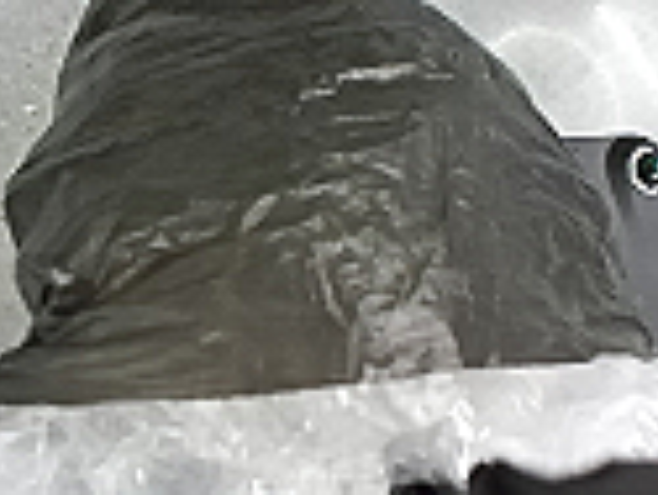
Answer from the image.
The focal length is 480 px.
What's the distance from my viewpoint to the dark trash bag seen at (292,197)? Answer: I'd say 5.4 inches.
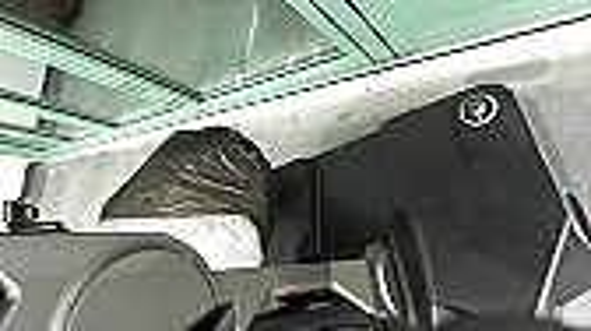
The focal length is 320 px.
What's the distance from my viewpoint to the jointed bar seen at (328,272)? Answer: I'd say 17.7 inches.
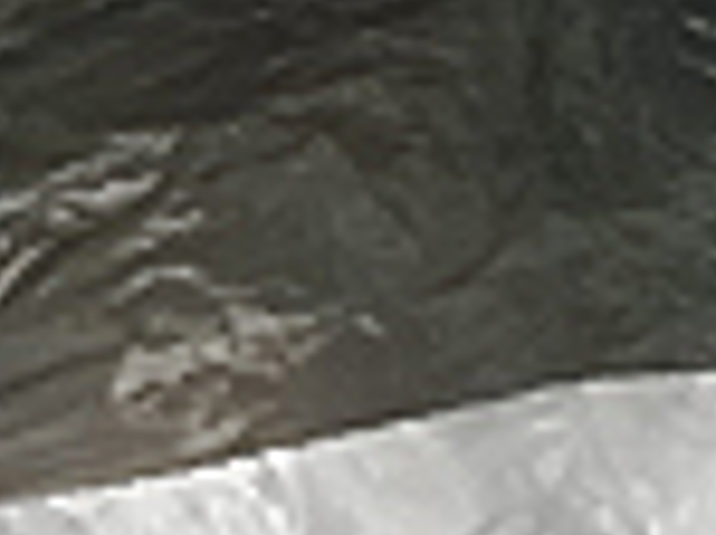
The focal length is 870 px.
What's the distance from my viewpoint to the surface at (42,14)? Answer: I'd say 6.9 inches.
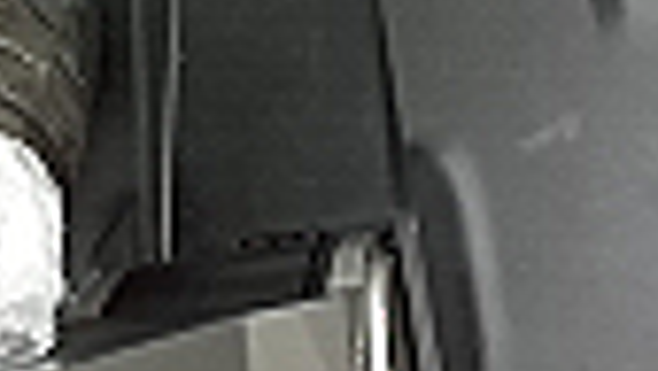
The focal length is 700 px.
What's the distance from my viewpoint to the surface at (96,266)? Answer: I'd say 20.0 inches.
